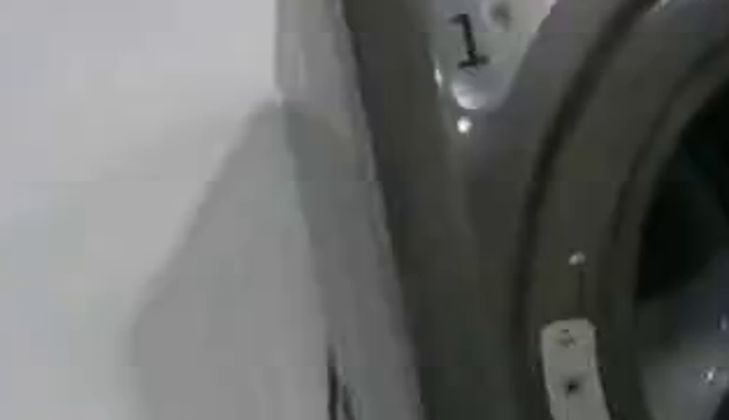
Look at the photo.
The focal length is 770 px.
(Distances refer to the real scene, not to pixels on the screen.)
Tell me how far it is between the spot at (386, 305) and the spot at (26, 409). Tell me briefly.

It comes to 32.4 inches.

I want to know how far the spot at (12, 228) is from the camera. Tell me briefly.

Roughly 44.8 inches.

I need the actual distance from the spot at (191, 356) to the spot at (718, 31), not the on-screen one. Tell me briefly.

Estimated: 34.6 inches.

Can you tell how far the spot at (26, 409) is from the camera? Tell me briefly.

Roughly 43.3 inches.

